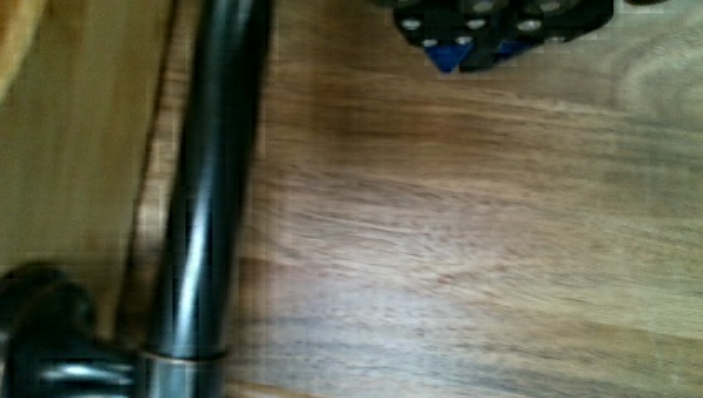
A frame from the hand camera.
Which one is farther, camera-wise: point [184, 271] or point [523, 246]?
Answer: point [523, 246]
